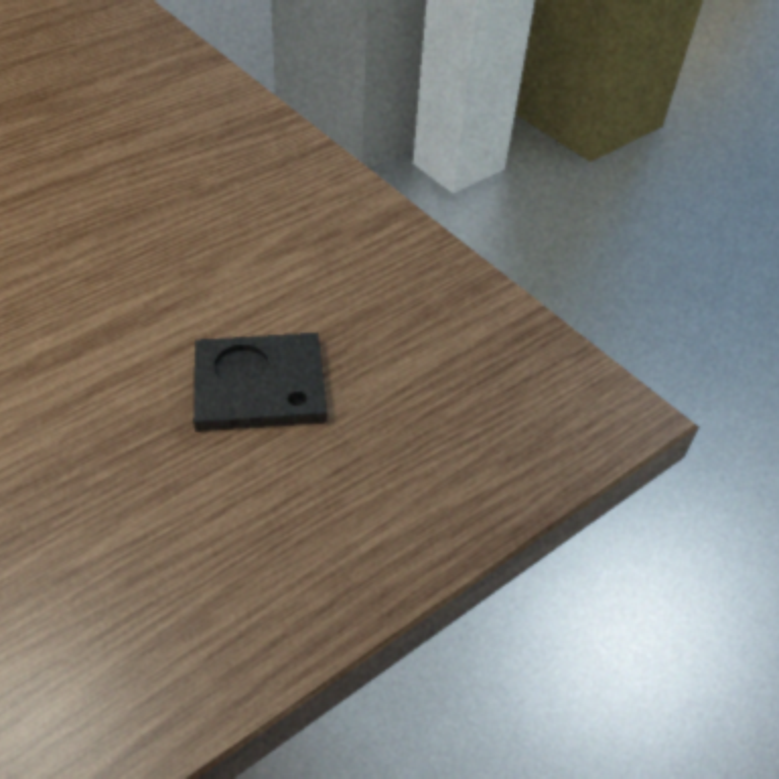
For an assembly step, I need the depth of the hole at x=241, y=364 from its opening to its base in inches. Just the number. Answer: 0.2
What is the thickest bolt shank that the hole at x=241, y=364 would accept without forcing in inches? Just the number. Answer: 1.1
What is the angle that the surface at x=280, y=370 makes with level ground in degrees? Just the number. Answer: 0
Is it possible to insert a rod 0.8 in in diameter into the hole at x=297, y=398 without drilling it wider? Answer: No.
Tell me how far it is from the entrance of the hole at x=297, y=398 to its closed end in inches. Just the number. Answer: 0.3
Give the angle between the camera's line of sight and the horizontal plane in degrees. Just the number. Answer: 49
